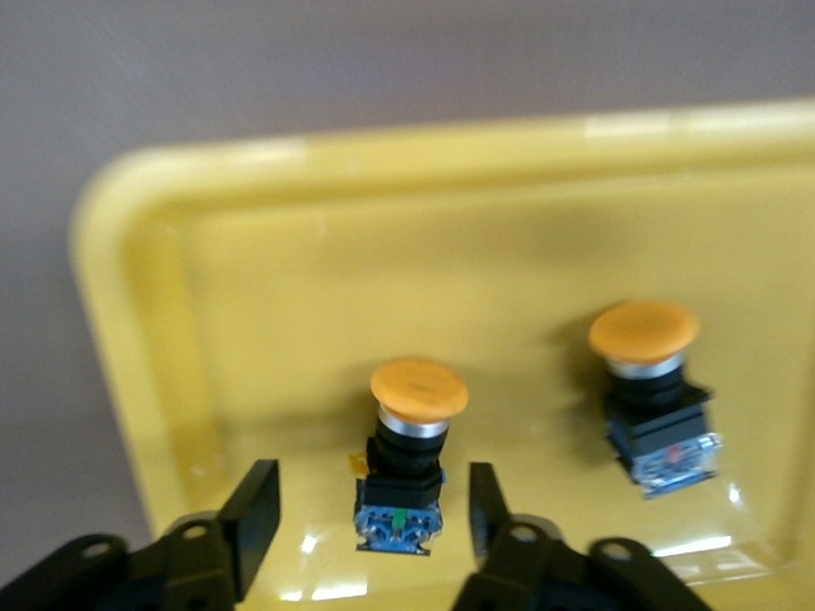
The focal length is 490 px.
required jaw opening for the yellow-orange cap @ (420, 391) (centimeters) = 3.7
distance camera to the yellow tray @ (252, 273) (centimeters) = 19.0
the yellow-orange cap @ (420, 391) depth from viewpoint (centimeters) = 19.1
